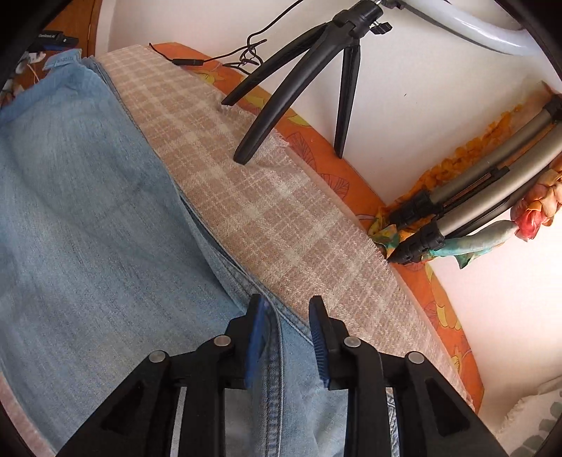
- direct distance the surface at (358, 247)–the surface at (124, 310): 19.5 centimeters
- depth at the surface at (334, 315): 16.1 centimeters
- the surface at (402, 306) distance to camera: 19.6 centimeters
